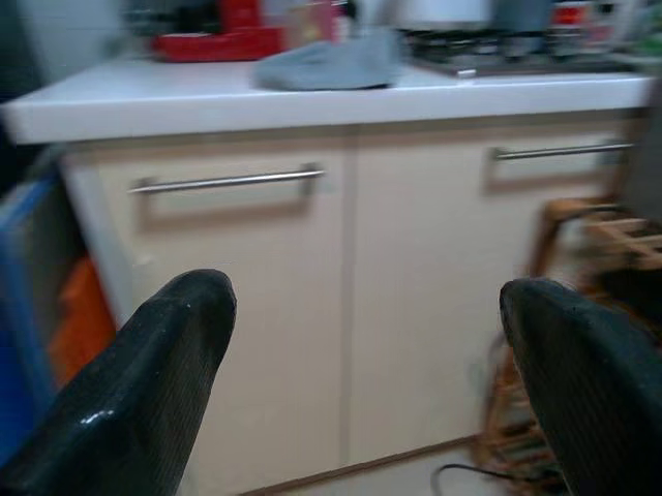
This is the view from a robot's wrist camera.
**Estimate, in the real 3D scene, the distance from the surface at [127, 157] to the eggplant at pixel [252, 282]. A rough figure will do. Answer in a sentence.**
This image doesn't seem to have an eggplant in it.

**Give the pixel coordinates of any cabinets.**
[341, 311]

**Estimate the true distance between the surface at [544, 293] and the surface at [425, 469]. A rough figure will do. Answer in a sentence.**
In the real scene, the surface at [544, 293] and the surface at [425, 469] are separated by 93 centimeters, point to point.

